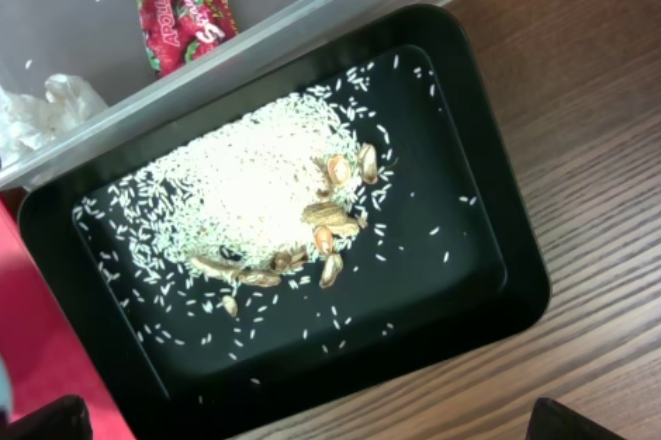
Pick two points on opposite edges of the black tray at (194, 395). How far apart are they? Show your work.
True span ~ 27.2 cm
Edges: (70, 320), (503, 154)
Apparent span = sqrt((503 - 70)**2 + (320 - 154)**2) = 464 px
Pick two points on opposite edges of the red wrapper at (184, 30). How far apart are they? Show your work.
True span ~ 5.1 cm
Edges: (145, 39), (232, 20)
Apparent span = sqrt((232 - 145)**2 + (39 - 20)**2) = 89 px
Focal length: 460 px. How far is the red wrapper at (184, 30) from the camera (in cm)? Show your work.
Depth = focal length * true span / apparent span = 460 * 5.1 / 89 = 26.4 cm
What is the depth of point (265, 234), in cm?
29.0
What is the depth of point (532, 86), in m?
0.267
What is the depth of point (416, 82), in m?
0.268
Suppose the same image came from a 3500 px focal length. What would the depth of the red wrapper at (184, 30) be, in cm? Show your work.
Depth = focal length * true span / apparent span = 3500 * 5.1 / 89 = 200.6 cm
